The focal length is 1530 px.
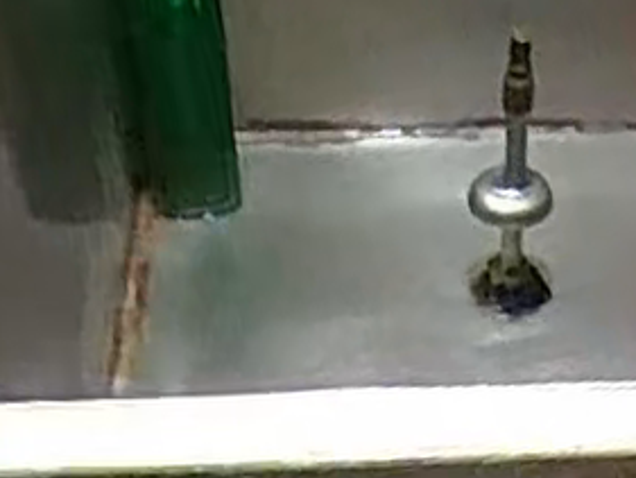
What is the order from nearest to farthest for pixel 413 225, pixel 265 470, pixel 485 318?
pixel 265 470, pixel 485 318, pixel 413 225

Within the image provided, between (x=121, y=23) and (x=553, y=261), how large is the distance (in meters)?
0.325

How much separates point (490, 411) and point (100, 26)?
0.638 m

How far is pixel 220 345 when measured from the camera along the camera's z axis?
1.026m

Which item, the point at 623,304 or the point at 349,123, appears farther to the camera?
the point at 349,123

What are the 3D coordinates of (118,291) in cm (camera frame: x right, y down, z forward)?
(-13.1, 3.4, 103.6)

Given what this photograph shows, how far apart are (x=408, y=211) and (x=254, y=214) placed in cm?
11.1

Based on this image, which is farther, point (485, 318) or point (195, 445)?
point (485, 318)

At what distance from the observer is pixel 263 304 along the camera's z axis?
1.046 m

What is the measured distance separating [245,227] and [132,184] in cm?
8.4

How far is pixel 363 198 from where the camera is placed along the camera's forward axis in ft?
3.655

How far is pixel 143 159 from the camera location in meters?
1.070

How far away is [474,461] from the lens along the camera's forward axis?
390mm

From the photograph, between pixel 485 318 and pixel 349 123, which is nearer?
pixel 485 318

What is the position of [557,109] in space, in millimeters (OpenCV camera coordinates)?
(181, -98, 1144)

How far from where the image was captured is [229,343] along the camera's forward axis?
1.025m

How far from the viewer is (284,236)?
1.097 meters

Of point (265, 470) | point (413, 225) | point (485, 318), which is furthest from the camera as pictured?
point (413, 225)

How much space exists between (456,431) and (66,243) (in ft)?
2.235

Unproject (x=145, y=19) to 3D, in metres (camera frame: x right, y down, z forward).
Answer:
(-0.110, -0.142, 1.001)

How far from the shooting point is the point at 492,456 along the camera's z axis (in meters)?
0.389

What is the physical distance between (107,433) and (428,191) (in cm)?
72.0

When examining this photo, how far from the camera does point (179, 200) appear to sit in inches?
43.28
